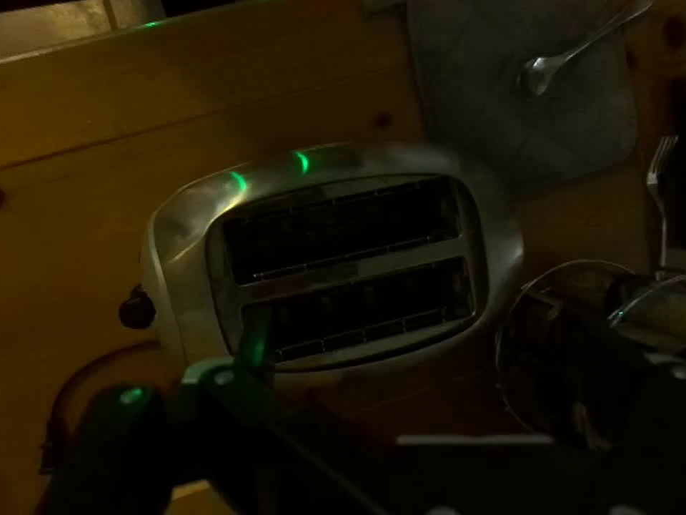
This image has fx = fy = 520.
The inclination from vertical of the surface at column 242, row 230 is 72°.
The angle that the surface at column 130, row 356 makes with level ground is 0°.
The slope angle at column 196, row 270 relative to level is 10°.
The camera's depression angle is 77°.
